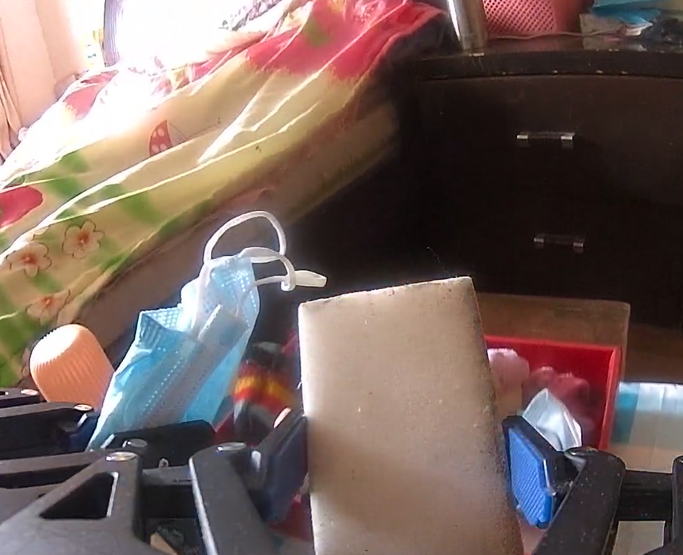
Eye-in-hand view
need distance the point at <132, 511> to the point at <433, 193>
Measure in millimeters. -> 887mm
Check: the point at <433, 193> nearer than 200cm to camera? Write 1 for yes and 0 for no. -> 1
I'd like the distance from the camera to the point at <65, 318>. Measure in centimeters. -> 45.9cm
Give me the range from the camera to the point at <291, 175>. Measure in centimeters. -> 70.9cm
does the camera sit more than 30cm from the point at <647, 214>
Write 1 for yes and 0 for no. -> 1
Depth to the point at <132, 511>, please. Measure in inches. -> 2.7in
